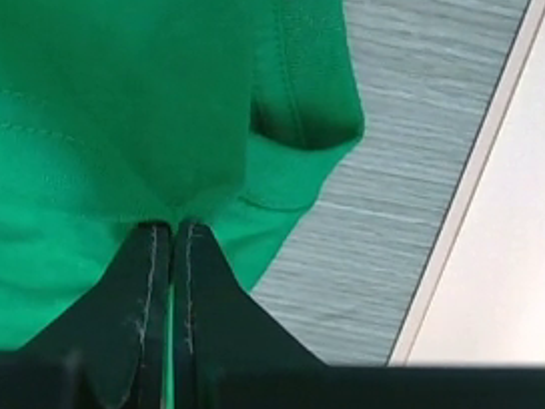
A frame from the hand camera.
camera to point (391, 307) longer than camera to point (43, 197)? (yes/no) Yes
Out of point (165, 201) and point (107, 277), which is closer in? It looks like point (107, 277) is nearer.
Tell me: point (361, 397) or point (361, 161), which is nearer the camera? Point (361, 397).
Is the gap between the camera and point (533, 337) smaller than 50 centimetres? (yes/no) Yes
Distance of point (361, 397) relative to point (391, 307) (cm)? 21.7 centimetres or so.
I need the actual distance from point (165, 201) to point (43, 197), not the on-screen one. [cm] It comes to 3.3 centimetres.
